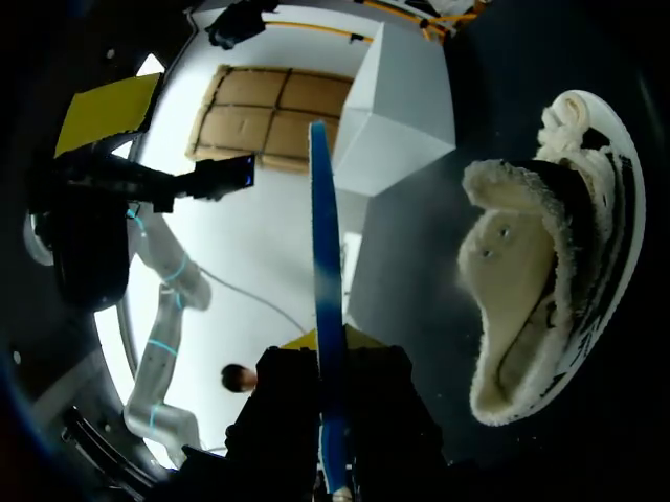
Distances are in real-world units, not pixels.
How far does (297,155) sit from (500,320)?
4.521 feet

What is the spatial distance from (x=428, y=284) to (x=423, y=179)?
19.1 centimetres

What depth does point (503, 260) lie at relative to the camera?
0.11 meters

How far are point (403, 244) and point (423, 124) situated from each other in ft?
0.74

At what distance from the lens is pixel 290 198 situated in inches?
56.45

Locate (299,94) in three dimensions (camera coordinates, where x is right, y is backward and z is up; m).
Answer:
(-0.245, -1.240, 1.042)

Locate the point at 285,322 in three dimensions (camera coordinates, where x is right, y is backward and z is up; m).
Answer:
(-0.363, -1.504, -0.536)

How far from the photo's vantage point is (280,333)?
1.51 metres

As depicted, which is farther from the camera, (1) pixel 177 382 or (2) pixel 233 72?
(1) pixel 177 382

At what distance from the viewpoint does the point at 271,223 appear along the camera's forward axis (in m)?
1.44

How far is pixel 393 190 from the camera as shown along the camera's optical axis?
50.7 cm

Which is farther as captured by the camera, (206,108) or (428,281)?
(206,108)

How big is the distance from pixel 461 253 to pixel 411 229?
27.7cm

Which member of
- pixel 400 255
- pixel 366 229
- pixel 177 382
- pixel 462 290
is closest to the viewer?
pixel 462 290

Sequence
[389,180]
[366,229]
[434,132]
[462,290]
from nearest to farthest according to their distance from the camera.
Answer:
[462,290] → [434,132] → [389,180] → [366,229]

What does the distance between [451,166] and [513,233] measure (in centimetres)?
22.7

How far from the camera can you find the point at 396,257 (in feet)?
1.43

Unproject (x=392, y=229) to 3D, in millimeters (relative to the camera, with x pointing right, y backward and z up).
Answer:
(123, -479, 40)

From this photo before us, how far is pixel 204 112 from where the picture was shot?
45.66 inches

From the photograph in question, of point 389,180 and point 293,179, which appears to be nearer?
point 389,180

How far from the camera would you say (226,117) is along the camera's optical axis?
1.20m

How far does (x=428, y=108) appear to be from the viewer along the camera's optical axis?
0.884ft

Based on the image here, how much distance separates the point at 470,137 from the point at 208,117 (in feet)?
5.33
